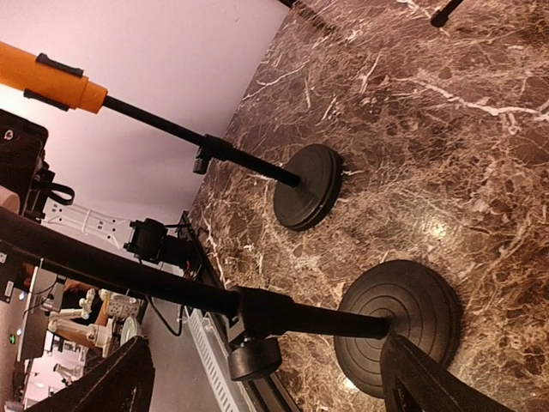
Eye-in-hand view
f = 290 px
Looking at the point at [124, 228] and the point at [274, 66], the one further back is the point at [274, 66].
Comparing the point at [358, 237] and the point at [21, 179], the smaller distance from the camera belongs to the point at [21, 179].
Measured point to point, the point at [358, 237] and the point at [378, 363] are 12.3 cm apart.
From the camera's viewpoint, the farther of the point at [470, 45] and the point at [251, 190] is the point at [251, 190].
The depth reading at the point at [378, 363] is 19.1 cm.
